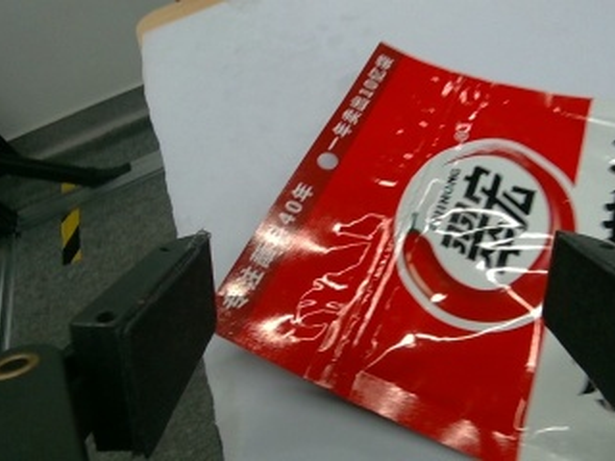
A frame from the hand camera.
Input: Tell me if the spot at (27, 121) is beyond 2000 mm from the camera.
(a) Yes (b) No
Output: (b)
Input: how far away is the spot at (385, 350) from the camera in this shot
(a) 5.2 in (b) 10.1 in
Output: (a)
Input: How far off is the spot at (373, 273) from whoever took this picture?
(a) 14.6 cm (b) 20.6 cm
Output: (a)
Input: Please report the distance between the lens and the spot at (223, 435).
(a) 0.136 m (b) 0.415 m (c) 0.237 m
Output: (a)
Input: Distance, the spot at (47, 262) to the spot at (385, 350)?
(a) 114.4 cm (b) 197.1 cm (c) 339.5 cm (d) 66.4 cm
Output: (a)
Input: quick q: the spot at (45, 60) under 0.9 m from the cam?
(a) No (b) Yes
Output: (a)
